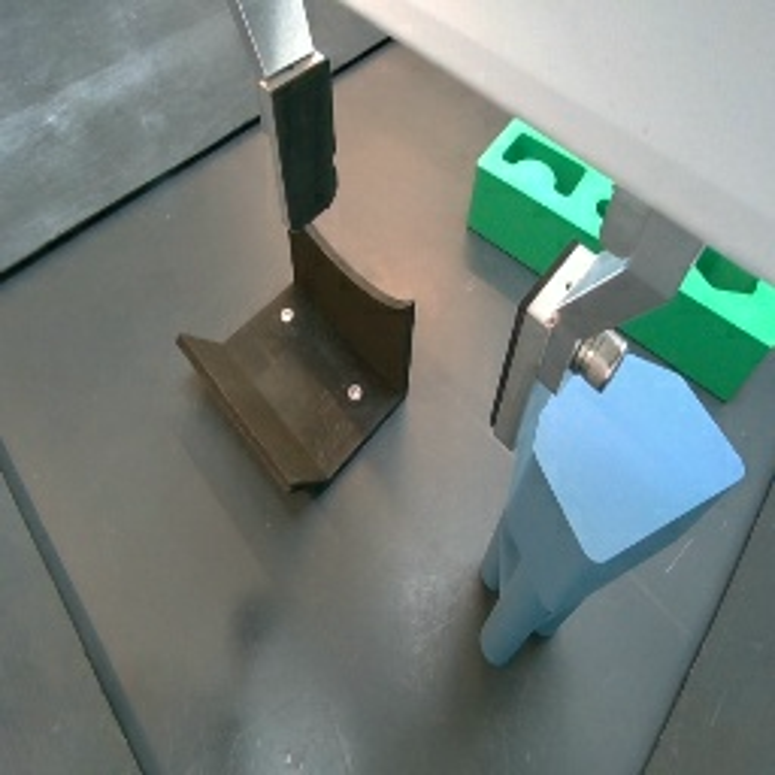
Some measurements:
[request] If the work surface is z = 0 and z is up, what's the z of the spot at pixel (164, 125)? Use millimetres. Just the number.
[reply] 25
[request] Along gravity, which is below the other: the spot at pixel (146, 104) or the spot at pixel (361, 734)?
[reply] spot at pixel (361, 734)
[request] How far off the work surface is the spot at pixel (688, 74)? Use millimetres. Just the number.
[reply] 253
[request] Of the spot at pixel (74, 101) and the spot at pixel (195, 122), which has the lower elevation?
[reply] spot at pixel (195, 122)
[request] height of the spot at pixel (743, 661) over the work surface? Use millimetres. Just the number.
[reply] 24
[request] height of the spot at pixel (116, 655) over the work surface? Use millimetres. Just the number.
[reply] 0
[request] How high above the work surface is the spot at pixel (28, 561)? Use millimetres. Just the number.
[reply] 15
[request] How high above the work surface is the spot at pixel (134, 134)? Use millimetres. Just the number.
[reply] 29
